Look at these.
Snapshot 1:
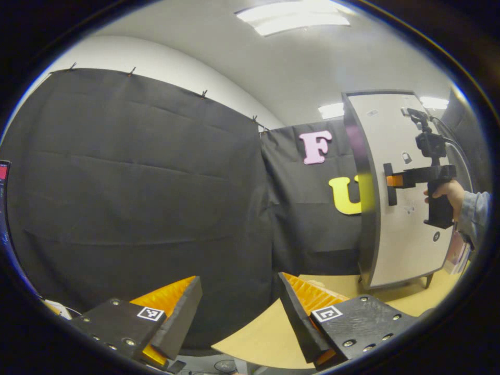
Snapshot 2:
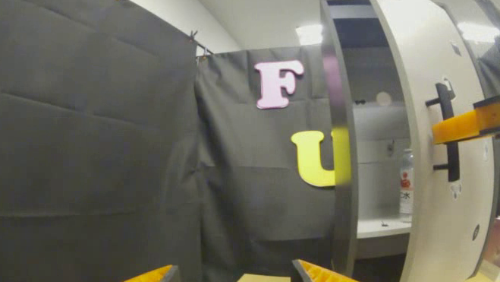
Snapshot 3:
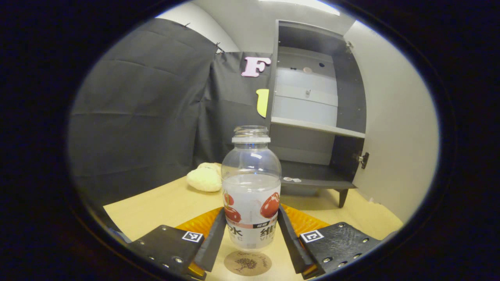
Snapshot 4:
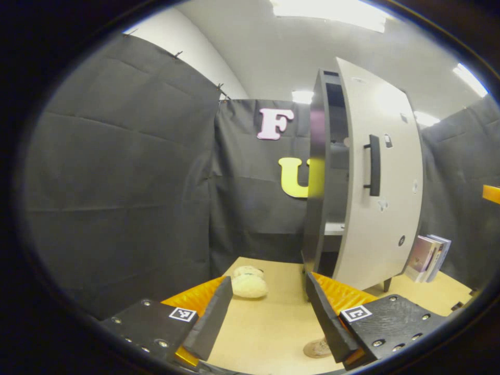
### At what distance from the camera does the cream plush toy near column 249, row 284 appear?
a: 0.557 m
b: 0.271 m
a: 0.557 m

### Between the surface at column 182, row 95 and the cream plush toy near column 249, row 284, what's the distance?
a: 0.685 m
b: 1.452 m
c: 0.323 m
b: 1.452 m

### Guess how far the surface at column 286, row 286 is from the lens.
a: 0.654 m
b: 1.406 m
a: 0.654 m

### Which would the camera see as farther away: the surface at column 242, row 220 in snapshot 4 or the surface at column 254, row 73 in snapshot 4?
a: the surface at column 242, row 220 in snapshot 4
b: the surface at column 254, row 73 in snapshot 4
b: the surface at column 254, row 73 in snapshot 4

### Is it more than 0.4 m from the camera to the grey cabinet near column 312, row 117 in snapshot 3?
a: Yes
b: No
a: Yes

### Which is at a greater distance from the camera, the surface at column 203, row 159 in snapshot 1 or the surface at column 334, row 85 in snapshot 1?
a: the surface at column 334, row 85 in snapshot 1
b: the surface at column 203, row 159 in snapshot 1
a: the surface at column 334, row 85 in snapshot 1

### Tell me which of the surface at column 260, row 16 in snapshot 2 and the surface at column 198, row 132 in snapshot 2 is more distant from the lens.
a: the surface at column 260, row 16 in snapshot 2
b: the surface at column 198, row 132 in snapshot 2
a: the surface at column 260, row 16 in snapshot 2

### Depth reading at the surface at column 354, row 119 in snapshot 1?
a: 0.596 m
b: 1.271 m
a: 0.596 m

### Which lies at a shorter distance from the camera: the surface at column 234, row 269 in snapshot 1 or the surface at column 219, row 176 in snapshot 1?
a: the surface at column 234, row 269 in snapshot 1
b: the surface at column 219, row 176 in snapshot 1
a: the surface at column 234, row 269 in snapshot 1

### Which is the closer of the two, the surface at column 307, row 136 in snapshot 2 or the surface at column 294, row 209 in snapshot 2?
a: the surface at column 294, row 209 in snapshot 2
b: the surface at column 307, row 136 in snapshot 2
a: the surface at column 294, row 209 in snapshot 2

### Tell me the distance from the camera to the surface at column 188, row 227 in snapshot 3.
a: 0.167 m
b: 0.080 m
b: 0.080 m

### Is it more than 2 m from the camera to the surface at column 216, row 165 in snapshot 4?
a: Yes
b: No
b: No

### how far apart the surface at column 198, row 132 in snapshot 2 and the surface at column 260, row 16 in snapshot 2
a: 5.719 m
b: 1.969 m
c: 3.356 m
c: 3.356 m

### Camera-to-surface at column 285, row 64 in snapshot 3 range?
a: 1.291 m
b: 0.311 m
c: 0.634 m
c: 0.634 m

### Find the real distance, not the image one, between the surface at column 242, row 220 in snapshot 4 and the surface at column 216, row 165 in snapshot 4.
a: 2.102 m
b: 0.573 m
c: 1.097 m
b: 0.573 m

